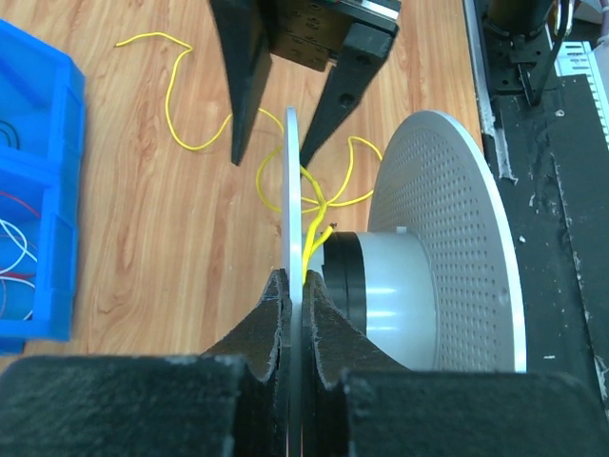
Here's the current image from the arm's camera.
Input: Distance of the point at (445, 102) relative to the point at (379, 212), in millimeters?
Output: Straight line: 277 mm.
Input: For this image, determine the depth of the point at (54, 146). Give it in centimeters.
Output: The camera is 40.1 cm from the point at (54, 146).
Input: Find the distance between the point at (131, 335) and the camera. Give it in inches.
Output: That's 15.0 in.
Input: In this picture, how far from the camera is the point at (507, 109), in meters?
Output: 0.440 m, roughly.
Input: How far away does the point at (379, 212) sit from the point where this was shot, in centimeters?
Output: Roughly 23.5 cm from the viewpoint.
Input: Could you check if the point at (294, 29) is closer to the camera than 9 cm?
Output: No.
